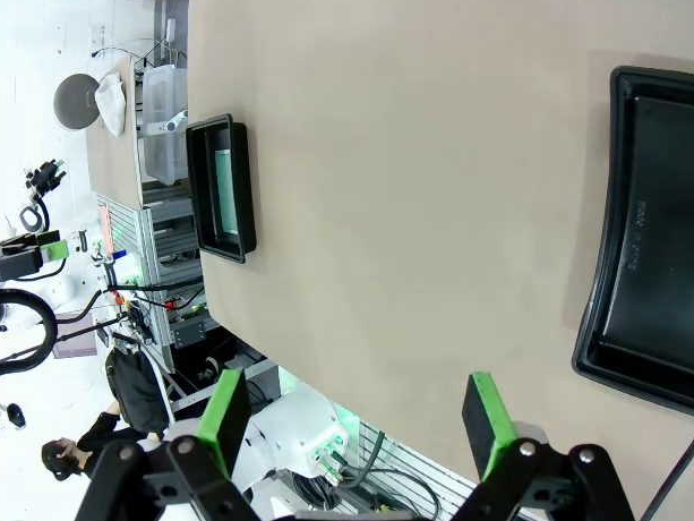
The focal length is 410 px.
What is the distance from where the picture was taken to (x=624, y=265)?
0.22 meters

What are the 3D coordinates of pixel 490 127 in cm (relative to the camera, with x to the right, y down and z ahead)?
(10.2, -9.5, 26.6)

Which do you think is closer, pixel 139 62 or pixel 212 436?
pixel 212 436

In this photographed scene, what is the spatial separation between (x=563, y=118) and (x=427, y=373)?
0.824 feet

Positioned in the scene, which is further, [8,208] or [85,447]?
[8,208]

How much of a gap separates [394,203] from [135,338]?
5.859 feet

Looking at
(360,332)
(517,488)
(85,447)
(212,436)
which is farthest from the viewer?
(85,447)

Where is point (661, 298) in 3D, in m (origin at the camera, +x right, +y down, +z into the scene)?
(0.200, 0.023, 0.202)

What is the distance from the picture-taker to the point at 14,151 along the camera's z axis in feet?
6.84

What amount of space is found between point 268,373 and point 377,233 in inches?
86.45

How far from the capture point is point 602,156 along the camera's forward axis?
214mm

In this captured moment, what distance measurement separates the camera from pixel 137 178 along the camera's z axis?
1325 mm

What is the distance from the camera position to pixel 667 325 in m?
0.20

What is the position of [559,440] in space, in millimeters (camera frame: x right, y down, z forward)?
(173, 145, 275)

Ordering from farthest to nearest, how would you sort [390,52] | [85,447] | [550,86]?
[85,447], [390,52], [550,86]

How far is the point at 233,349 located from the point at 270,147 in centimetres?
247.3

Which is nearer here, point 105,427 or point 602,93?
point 602,93

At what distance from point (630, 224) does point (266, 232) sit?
405 millimetres

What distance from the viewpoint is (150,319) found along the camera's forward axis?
5.267 ft

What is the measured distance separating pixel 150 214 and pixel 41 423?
2.16 meters

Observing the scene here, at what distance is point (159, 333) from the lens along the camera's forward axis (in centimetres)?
158.8

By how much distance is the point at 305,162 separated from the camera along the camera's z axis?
42.0cm

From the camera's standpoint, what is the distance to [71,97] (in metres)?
1.35
